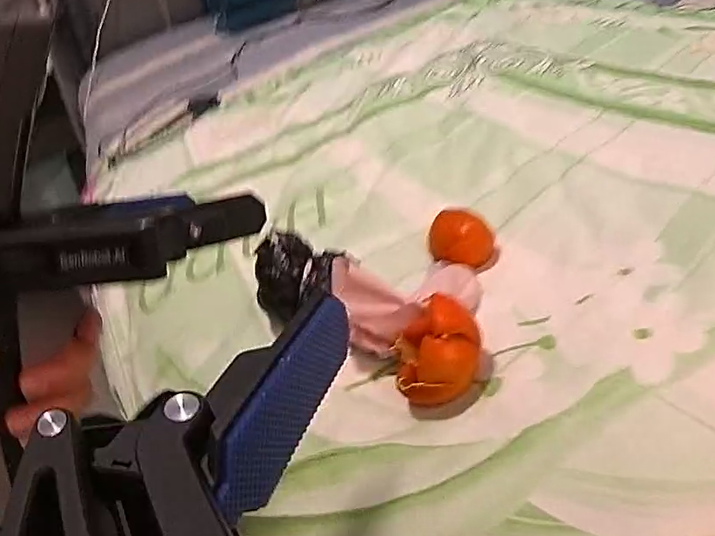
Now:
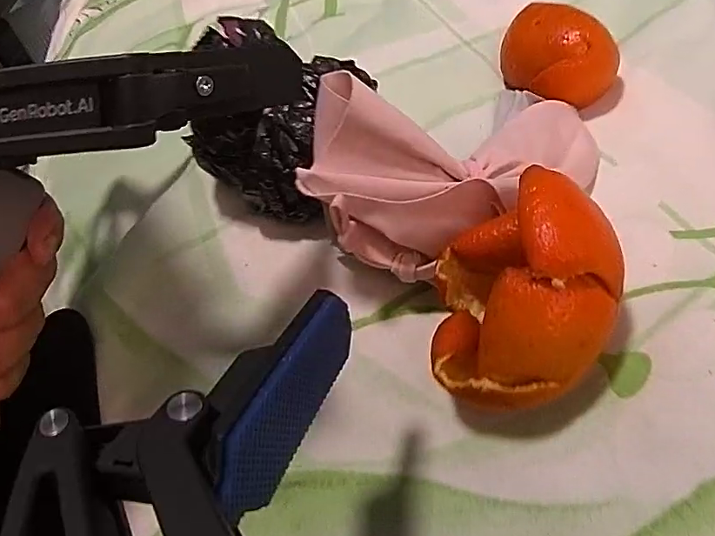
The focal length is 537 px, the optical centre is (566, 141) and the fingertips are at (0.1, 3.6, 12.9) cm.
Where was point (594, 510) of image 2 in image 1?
[473, 445]
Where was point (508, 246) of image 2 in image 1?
[426, 328]
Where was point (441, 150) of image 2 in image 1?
[397, 292]
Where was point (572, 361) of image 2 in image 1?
[457, 373]
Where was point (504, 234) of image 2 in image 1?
[425, 324]
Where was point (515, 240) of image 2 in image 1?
[428, 325]
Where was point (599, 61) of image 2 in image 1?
[483, 239]
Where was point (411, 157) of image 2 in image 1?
[382, 296]
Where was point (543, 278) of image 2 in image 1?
[438, 335]
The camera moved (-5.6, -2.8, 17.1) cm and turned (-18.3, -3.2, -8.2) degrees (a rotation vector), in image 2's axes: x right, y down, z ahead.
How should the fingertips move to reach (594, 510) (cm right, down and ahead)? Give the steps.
Same point in image 1: (473, 445)
Lens distortion: large, but it mostly cancels out here
Corrected for the turn = (473, 445) rotated by (18.3, 3.2, 8.2) degrees = (486, 234)
Shift in y = 234 - 510 = -276 px
Pixels from centre = 234 - 141 = 93 px
Depth = (focal length * move down - pixels from centre * move ahead) / shift = (537 * (-2.8) - 93 * 17.1) / (-276) = (-1503.6 - 1590.3) / (-276) = -3093.9 / (-276) = 11.2 cm
Right of the camera ~ 0.7 cm
Down from the camera ~ 9.3 cm
Offset = (right, down, depth) - fingertips = (0.7, 9.3, 11.2) - (0.1, 3.6, 12.9) = (0.6, 5.7, -1.7) cm
Would the fingertips close on that exact spot? no
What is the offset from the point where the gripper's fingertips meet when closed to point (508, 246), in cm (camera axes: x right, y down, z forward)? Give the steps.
Same point in image 1: (426, 328)
Lens distortion: too large to triangulate
Estimated depth ~ 13.7 cm
Right of the camera = (x - centre x) * depth / focal length = (508 - 566) * 13.7 / 537 = -1.5 cm
Down from the camera = (y - centre y) * depth / focal length = (246 - 141) * 13.7 / 537 = 2.7 cm
Offset = (right, down, depth) - fingertips = (-1.5, 2.7, 13.7) - (0.1, 3.6, 12.9) = (-1.6, -0.9, 0.8) cm
Would the fingertips close on that exact spot? maybe
